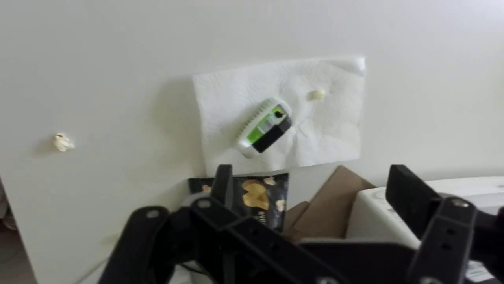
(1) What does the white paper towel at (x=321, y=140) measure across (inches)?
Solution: Around 6.8 in across.
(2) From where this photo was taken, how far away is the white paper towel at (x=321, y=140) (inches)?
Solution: 19.3 in.
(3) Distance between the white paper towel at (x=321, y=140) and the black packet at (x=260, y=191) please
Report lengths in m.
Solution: Around 0.135 m, point to point.
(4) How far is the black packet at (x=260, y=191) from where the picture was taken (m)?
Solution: Maybe 0.487 m.
